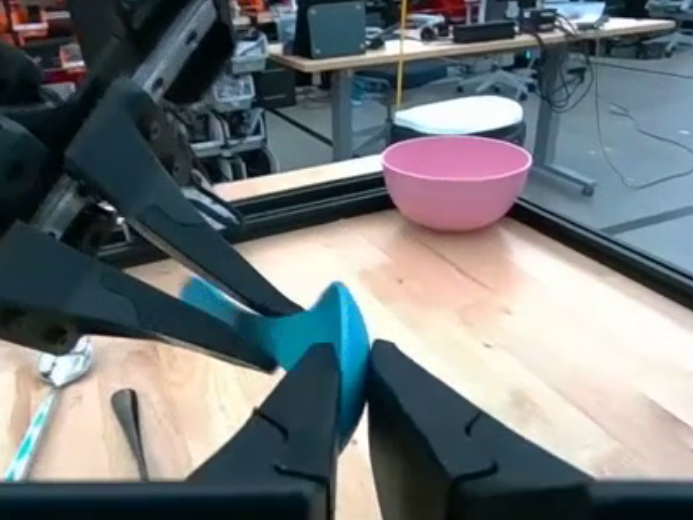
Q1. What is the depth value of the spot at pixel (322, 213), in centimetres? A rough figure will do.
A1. Somewhere near 63 cm.

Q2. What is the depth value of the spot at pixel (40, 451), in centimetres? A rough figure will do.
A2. Somewhere near 33 cm.

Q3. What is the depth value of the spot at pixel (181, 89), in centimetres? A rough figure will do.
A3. Somewhere near 20 cm.

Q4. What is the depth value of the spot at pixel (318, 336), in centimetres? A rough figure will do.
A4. Somewhere near 12 cm.

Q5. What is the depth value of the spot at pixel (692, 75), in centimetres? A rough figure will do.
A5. Somewhere near 503 cm.

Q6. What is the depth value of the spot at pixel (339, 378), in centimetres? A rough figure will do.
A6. Somewhere near 9 cm.

